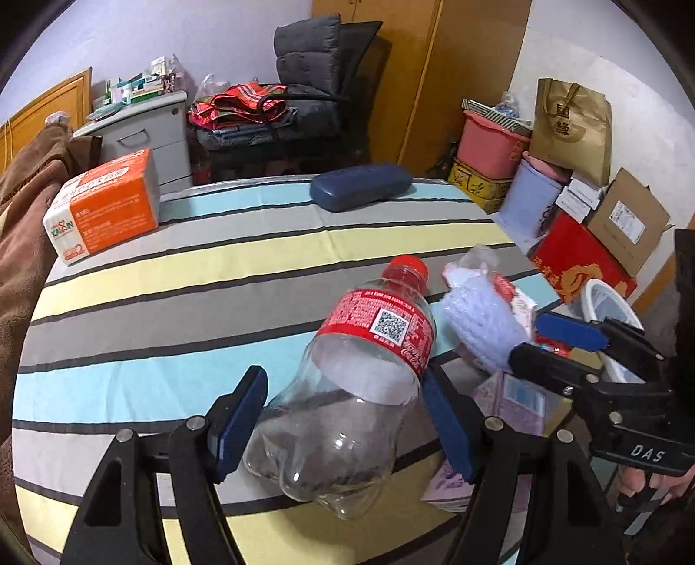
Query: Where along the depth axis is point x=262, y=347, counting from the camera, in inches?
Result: 6.3 inches
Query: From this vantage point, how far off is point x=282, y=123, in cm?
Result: 61.5 centimeters
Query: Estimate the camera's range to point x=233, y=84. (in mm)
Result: 871 millimeters
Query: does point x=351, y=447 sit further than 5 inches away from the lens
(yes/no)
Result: no
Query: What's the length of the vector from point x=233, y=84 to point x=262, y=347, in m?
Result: 1.339 meters
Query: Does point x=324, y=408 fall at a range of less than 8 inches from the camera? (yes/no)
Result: yes
